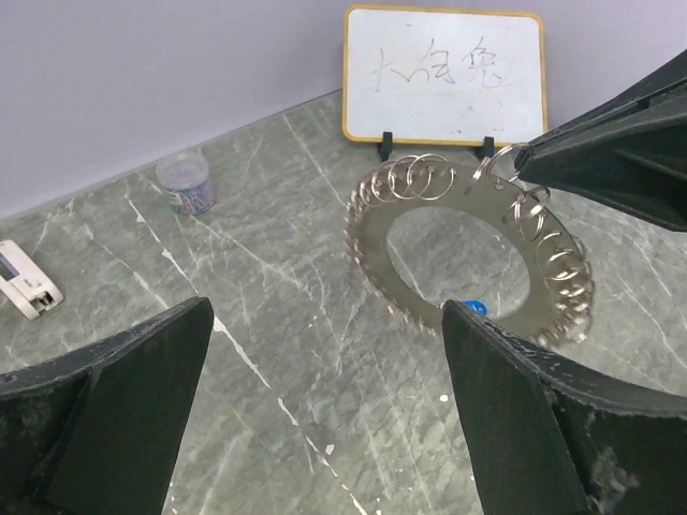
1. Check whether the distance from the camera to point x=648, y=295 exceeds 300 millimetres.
yes
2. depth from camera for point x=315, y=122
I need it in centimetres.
The depth is 66.8 centimetres.
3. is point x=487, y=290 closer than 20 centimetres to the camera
no
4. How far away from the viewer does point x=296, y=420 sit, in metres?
0.363 metres, roughly.
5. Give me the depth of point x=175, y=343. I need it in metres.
Maybe 0.120 metres.
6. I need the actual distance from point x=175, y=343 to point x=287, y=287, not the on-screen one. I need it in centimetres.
Estimated: 33.6 centimetres.
